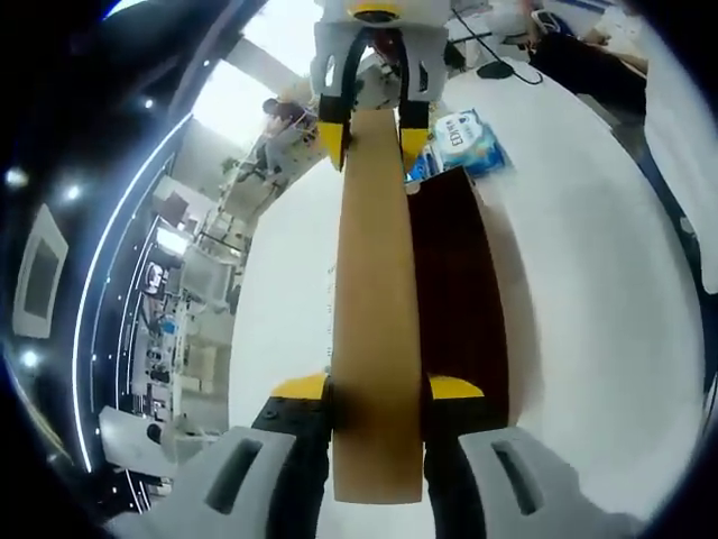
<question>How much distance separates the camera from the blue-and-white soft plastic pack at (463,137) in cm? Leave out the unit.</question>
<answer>30.3</answer>
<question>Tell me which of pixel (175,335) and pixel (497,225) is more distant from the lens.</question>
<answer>pixel (175,335)</answer>
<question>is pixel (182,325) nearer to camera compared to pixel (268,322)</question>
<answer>No</answer>
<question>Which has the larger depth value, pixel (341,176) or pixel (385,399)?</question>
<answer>pixel (341,176)</answer>
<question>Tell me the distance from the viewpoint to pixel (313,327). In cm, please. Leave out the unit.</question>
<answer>46.4</answer>
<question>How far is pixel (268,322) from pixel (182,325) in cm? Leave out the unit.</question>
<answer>265.9</answer>
